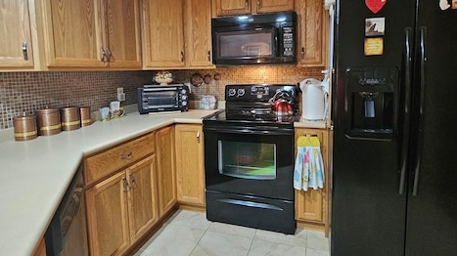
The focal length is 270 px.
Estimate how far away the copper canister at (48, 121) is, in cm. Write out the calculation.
Edges: (48, 107), (48, 135)
True span ≈ 19.2 cm
Apparent span = 135 - 107 = 28 px
Distance = focal length · true span / apparent span = 270 · 19.2 / 28 = 185.1 cm
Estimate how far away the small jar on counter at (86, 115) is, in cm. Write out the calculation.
Edges: (85, 105), (86, 126)
True span ≈ 15.8 cm
Apparent span = √((86 - 85)² + (126 - 105)²) = 21 px
Distance = focal length · true span / apparent span = 270 · 15.8 / 21 = 203.1 cm
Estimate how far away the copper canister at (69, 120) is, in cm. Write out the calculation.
Edges: (70, 106), (70, 130)
True span ≈ 18.0 cm
Apparent span = 130 - 106 = 24 px
Distance = focal length · true span / apparent span = 270 · 18.0 / 24 = 202.5 cm
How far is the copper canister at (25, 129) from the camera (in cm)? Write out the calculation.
Edges: (24, 113), (24, 141)
True span ≈ 17.1 cm
Apparent span = 141 - 113 = 28 px
Distance = focal length · true span / apparent span = 270 · 17.1 / 28 = 164.9 cm
